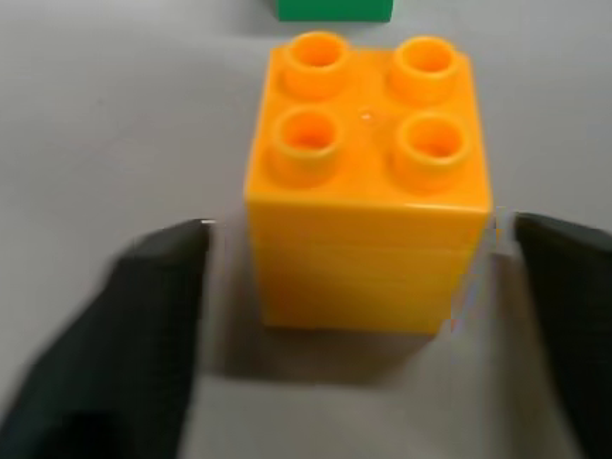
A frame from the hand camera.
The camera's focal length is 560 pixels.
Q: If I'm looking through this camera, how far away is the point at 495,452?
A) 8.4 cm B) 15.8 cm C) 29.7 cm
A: A
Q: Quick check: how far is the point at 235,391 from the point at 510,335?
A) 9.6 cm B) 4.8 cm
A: B
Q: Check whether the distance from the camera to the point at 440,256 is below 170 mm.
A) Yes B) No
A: A
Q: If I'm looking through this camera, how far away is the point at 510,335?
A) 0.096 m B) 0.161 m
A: A
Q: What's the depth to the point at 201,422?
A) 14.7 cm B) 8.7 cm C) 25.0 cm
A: B
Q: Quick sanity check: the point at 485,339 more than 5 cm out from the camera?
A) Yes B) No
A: A
